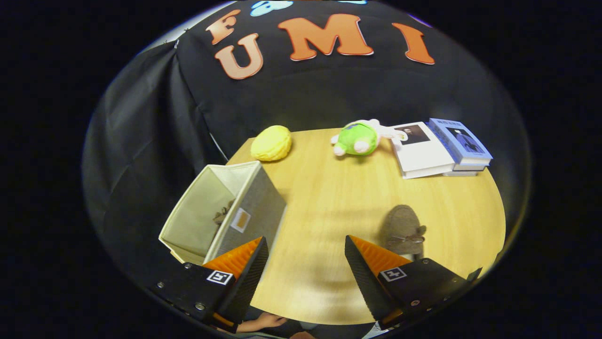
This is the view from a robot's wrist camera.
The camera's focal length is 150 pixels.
the soft green plush toy seen at x=360, y=138 behind the spot at pixel x=251, y=251 (depth) - 30 centimeters.
depth reading for the spot at pixel x=189, y=118 - 69 centimeters.
the table seen at x=324, y=197 range from camera - 40 centimeters.
lens-to-spot at pixel x=355, y=97 distance - 59 centimeters.
extra camera distance the spot at pixel x=334, y=94 compared to the spot at pixel x=221, y=174 - 25 centimeters.
the spot at pixel x=383, y=70 depth (from camera) - 44 centimeters.
